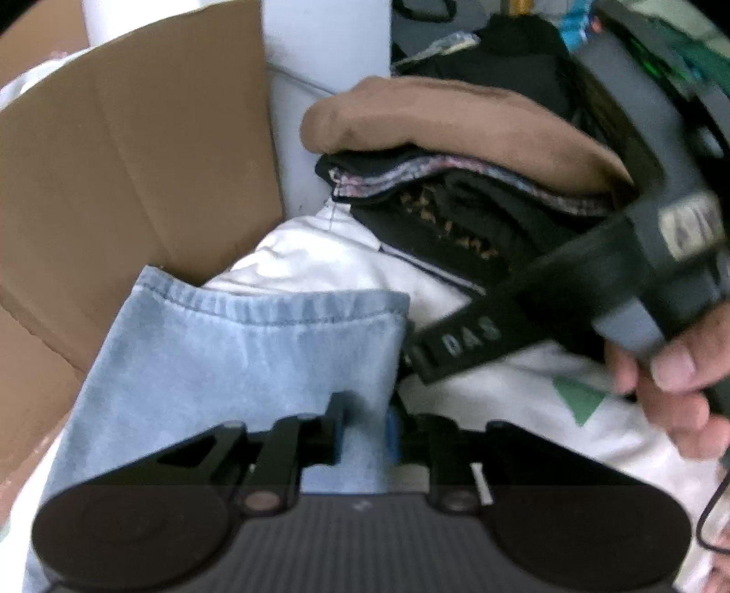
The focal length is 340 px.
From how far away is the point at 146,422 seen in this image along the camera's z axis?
169mm

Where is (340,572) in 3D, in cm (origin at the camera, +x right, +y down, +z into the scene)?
(-0.3, 3.8, 4.1)

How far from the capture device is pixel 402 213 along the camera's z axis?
0.802 feet

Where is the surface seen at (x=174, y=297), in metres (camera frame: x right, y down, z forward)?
(-0.130, -0.017, 0.213)

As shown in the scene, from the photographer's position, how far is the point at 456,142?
6.22 inches

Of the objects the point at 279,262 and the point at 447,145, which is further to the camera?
the point at 279,262

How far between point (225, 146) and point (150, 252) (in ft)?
0.333

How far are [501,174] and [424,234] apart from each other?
90 millimetres

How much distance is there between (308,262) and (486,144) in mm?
154

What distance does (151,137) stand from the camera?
171 mm

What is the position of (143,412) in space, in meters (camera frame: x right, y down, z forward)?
(-0.133, 0.056, 0.173)

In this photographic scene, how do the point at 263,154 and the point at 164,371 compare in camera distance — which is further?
the point at 263,154

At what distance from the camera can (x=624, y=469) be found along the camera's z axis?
5.55 inches

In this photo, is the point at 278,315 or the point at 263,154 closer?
the point at 278,315

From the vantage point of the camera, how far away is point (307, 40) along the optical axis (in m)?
0.225

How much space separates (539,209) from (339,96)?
0.166 m

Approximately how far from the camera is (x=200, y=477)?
6.4 centimetres

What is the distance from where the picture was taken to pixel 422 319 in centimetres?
22.0

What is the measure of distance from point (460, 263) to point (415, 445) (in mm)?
161

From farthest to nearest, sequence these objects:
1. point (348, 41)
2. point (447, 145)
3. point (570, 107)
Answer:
point (570, 107) > point (348, 41) > point (447, 145)

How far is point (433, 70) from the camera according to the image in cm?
38.4

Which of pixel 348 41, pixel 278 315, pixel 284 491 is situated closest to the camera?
pixel 284 491

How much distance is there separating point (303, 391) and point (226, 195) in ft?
0.594
